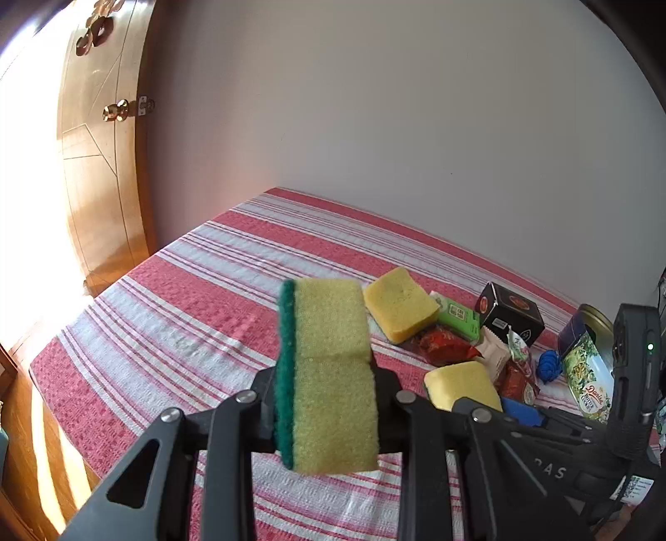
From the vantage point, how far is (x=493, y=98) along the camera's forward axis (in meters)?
0.279

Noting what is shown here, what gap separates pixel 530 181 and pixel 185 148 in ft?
2.594

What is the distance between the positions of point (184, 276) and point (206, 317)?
0.071 metres

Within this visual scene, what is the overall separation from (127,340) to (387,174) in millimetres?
468

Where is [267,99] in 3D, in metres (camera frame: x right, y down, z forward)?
(-0.120, -0.379, 0.407)

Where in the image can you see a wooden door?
[104,166]

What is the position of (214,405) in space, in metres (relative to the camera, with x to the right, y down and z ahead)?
(-0.076, 0.081, 0.148)

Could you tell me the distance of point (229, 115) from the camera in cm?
44.3

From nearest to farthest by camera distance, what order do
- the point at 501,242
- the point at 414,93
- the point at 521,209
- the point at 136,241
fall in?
1. the point at 414,93
2. the point at 521,209
3. the point at 501,242
4. the point at 136,241

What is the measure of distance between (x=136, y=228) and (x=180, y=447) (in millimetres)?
703

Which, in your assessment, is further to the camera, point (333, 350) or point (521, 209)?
point (521, 209)

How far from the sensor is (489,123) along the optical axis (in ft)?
1.021

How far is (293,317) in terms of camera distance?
77 millimetres

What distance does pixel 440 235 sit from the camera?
0.468m

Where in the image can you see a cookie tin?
(591, 366)

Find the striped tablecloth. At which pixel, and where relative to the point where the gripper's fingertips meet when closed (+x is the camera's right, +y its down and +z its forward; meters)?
[187, 291], offset (-0.138, -0.029, 0.097)

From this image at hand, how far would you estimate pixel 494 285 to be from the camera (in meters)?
0.261

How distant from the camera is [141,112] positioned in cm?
36.7

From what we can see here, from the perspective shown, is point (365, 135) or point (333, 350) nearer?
point (333, 350)

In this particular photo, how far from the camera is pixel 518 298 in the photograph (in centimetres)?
25.2
